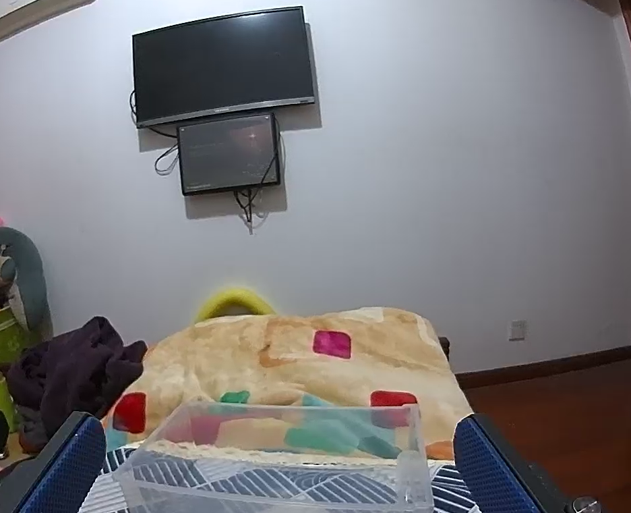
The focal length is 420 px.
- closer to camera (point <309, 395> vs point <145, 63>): point <309, 395>
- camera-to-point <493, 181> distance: 1.69 meters
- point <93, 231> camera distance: 1.65 meters
